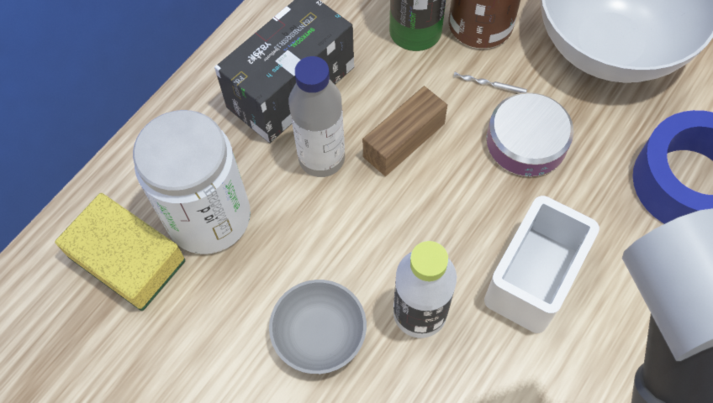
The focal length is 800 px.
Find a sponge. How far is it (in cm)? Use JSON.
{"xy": [121, 251], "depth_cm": 75.2}
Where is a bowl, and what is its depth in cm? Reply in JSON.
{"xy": [317, 327], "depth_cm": 75.4}
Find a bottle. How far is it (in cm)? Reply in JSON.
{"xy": [424, 290], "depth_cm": 65.4}
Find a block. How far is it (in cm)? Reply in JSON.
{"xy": [404, 130], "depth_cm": 80.4}
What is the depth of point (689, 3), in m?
0.868
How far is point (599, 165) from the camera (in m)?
0.828
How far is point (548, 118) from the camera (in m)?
0.813
